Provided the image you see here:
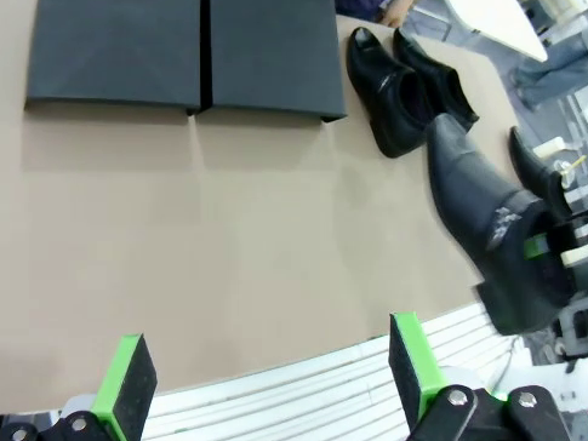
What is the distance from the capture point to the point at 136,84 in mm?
476

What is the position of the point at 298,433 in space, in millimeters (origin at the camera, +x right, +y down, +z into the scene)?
(12, 353, 672)

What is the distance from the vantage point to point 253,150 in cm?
61.8

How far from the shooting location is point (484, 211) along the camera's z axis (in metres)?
0.433

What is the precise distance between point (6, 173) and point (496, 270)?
1.829 ft

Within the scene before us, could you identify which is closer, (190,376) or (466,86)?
(190,376)

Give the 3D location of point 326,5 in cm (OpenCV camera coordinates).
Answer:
(5.5, -33.8, 63.6)

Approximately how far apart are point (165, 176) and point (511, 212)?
1.342 ft

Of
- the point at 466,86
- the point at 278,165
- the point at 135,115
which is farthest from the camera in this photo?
the point at 466,86

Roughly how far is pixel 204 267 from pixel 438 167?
303 millimetres

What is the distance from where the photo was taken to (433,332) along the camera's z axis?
87.6 centimetres

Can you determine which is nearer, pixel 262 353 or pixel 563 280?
pixel 563 280

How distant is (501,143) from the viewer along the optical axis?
3.200ft

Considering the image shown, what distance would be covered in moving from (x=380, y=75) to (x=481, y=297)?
43.5cm

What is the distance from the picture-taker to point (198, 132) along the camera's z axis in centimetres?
58.2

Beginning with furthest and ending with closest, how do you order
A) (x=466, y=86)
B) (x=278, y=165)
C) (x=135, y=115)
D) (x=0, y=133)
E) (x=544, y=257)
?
(x=466, y=86), (x=278, y=165), (x=135, y=115), (x=0, y=133), (x=544, y=257)

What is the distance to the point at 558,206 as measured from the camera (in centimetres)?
90.1

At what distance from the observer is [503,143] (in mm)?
985

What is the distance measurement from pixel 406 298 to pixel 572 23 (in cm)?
421.1

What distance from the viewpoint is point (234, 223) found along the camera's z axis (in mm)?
571

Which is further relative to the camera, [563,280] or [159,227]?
[159,227]

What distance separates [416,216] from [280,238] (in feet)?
0.902

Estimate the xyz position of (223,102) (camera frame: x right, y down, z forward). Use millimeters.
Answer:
(-89, -151, 542)
